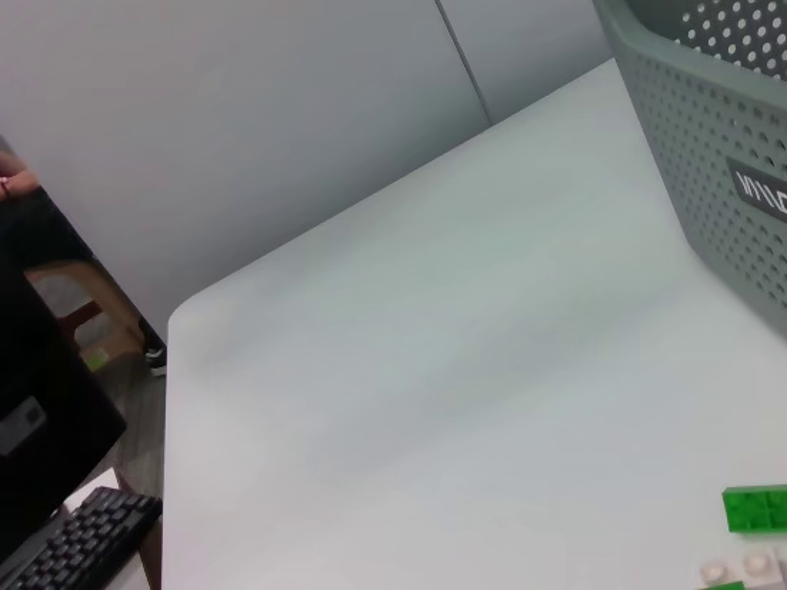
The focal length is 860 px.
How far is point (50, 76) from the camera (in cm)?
74.0
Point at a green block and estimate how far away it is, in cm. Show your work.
Location: (770, 507)
Edges: (768, 486), (770, 533)
Apparent size = sqrt((770 - 768)**2 + (533 - 486)**2) = 47 px
Physical size ~ 1.7 cm
Depth = focal length * physical size / apparent size = 860 * 1.7 / 47 = 31.1 cm
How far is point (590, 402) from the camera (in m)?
0.44
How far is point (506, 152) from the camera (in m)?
0.73
